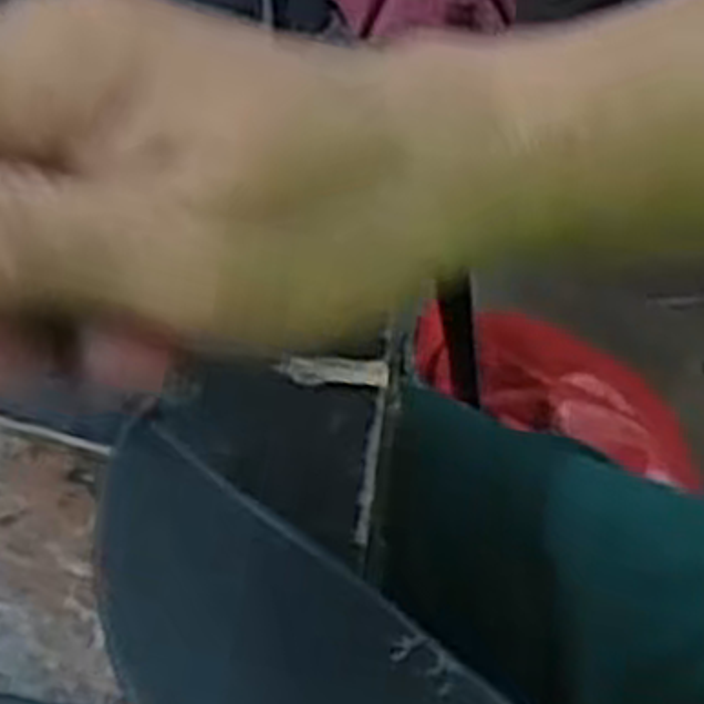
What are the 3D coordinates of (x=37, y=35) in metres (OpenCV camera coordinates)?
(-0.047, -0.047, 0.218)

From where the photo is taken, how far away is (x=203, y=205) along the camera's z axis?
22.1 cm

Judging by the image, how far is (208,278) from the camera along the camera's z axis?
223mm

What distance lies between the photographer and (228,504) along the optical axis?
1.162ft

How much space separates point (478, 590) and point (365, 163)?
24.9 centimetres

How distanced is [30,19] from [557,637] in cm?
29.3

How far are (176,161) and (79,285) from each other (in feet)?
0.08

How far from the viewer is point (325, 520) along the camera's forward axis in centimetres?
38.3

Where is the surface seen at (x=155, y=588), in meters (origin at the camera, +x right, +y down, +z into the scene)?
(-0.044, 0.053, 0.341)

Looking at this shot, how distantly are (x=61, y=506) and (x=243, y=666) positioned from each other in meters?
0.07

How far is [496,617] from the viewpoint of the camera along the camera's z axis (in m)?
0.45

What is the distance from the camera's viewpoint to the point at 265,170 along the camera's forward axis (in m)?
0.23

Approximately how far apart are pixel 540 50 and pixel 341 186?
0.251 feet

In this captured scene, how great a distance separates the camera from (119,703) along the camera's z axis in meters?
0.33

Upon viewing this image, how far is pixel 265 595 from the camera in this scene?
1.126ft

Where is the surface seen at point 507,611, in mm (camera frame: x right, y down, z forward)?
(48, 79, 455)

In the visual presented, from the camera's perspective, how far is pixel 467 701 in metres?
0.33
